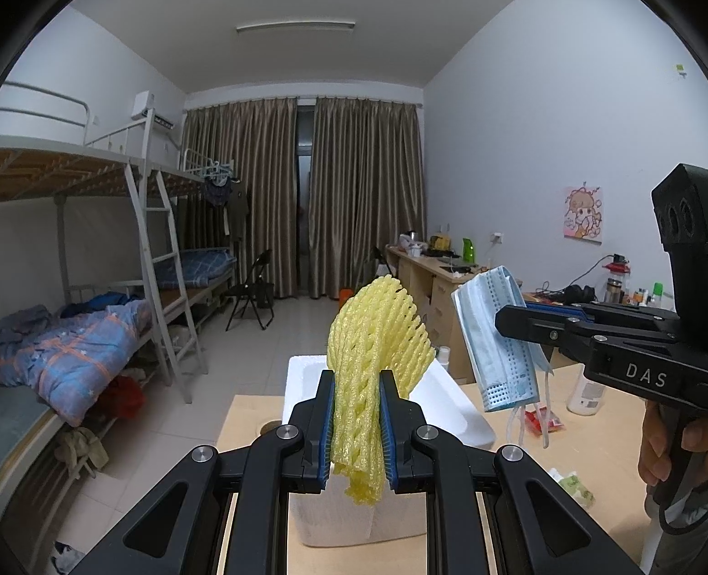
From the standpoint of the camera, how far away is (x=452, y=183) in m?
2.767

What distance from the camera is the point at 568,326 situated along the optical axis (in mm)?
111

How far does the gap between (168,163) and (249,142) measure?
1123mm

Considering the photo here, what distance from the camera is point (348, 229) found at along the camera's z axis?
3525 millimetres

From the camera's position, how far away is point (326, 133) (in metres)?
3.209

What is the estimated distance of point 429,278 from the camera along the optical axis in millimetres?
2301

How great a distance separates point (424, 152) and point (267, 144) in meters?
2.084

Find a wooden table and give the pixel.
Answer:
[599,449]

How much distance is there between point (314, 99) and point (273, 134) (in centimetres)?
73.5

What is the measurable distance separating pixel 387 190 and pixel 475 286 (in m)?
3.572

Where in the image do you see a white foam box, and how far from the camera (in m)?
(444, 412), 0.252 m

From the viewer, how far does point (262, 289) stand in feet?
9.779

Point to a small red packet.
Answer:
[542,421]

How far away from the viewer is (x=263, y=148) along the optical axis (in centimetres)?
314.7

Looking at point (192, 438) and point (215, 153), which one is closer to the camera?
point (192, 438)

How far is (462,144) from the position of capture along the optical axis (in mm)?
2435

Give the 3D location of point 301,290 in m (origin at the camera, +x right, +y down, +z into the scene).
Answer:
(-0.735, 0.032, 3.881)

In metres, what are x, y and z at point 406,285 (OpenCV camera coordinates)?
(0.501, -0.021, 2.645)

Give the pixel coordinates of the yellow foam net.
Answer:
(374, 353)

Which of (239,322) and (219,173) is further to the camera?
(239,322)

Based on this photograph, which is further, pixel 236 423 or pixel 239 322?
pixel 239 322
